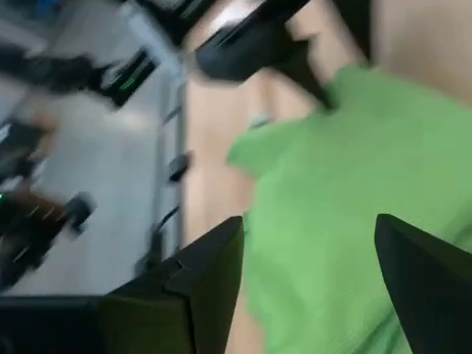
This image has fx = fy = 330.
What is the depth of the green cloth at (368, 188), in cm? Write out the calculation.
Real size: about 23.0 cm
Edges: (260, 322), (444, 96)
Size in the image = sqrt((444 - 260)^2 + (322 - 96)^2) = 291 px
Depth = focal length * real size / size in the image = 330 * 23.0 / 291 = 26.1 cm
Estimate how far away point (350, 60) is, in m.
0.31
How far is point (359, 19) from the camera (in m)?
0.25
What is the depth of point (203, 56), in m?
0.20
